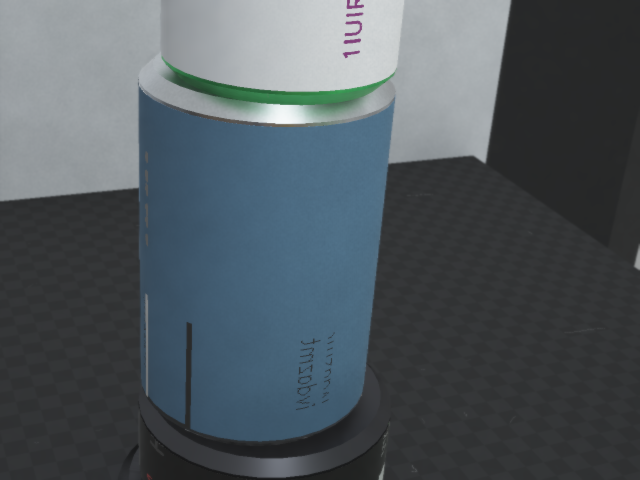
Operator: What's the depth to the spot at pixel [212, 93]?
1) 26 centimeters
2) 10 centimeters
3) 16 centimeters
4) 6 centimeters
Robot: 1)
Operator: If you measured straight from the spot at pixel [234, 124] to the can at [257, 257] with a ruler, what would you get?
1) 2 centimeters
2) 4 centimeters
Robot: 2)
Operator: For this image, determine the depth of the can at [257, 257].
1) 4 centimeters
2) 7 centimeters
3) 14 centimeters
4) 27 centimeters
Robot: 4)
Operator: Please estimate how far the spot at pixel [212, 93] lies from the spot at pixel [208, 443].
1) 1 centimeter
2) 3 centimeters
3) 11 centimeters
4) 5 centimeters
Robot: 3)
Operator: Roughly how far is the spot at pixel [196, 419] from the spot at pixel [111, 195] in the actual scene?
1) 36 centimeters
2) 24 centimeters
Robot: 1)
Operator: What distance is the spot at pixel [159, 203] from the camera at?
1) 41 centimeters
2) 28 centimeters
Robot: 2)
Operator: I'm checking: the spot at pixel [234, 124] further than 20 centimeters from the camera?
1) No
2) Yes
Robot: 2)
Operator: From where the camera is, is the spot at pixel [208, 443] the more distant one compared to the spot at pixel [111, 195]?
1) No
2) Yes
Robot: 1)
